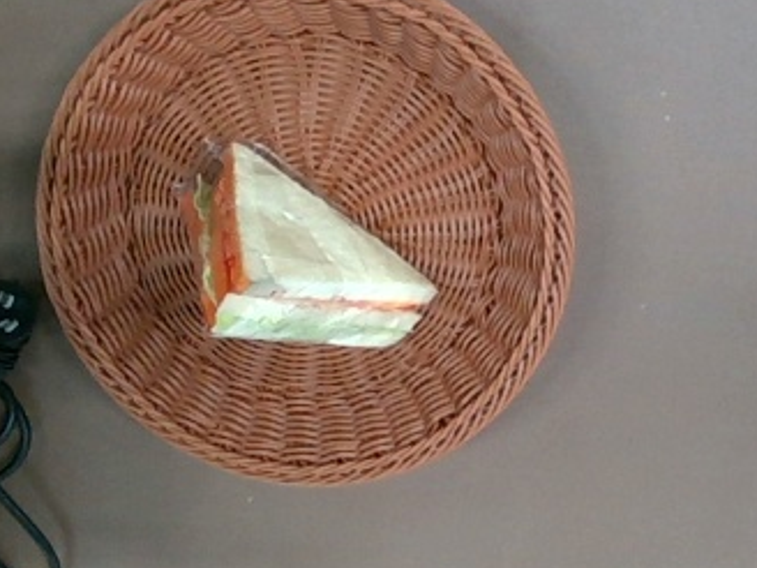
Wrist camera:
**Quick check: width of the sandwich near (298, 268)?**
About 0.124 m across.

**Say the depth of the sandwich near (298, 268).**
Looks like 0.436 m.

